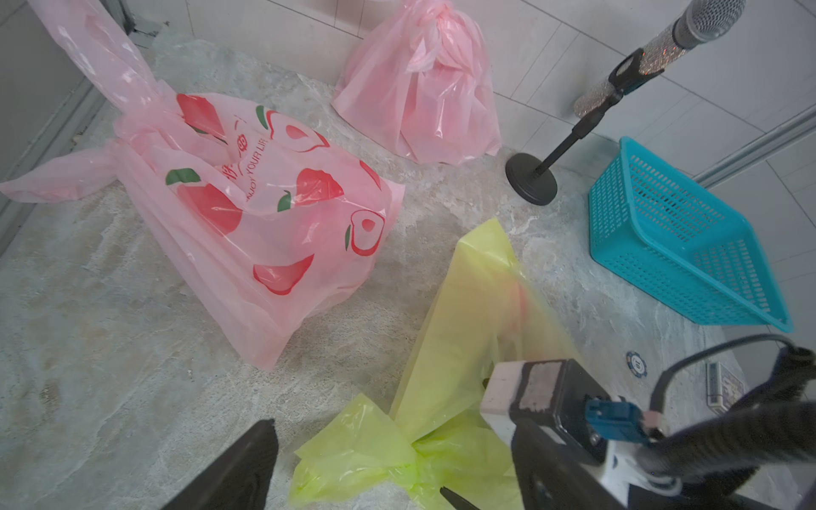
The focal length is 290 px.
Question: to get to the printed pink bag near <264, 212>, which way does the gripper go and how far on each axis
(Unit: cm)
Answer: 11.8 centimetres to the left, then 1.3 centimetres up, then 18.3 centimetres forward

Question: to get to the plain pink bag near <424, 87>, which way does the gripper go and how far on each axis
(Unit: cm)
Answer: 3.4 centimetres to the right, then 11.3 centimetres up, then 36.4 centimetres forward

